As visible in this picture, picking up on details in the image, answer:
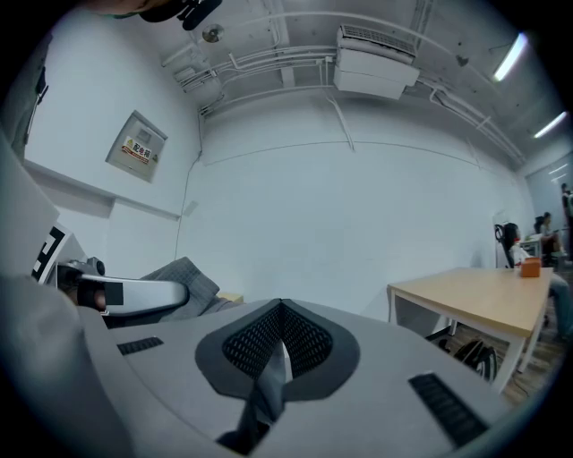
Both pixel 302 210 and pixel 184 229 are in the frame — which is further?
pixel 184 229

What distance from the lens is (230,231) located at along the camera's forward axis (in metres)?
1.128

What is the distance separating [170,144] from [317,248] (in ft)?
5.466

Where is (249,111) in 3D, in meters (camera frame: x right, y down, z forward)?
(-0.452, -1.497, 1.331)

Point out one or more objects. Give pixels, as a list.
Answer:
- cloth (183, 275)

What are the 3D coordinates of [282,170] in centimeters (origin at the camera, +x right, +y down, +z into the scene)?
(-2.8, -54.1, 114.2)

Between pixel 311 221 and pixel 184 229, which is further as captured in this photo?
pixel 184 229

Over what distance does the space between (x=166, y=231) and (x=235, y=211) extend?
68.5 cm

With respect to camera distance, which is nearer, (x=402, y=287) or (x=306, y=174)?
(x=402, y=287)

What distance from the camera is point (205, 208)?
1.204 meters

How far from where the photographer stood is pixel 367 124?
1.099 meters

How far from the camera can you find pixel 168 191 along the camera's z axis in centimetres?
98.4

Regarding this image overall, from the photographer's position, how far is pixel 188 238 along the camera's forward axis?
3.901 feet

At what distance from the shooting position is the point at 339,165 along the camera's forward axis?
1.075 m

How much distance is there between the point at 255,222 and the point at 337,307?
3.075 feet

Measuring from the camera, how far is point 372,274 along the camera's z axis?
36.07 inches

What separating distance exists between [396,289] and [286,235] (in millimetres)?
920

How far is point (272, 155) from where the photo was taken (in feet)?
3.877
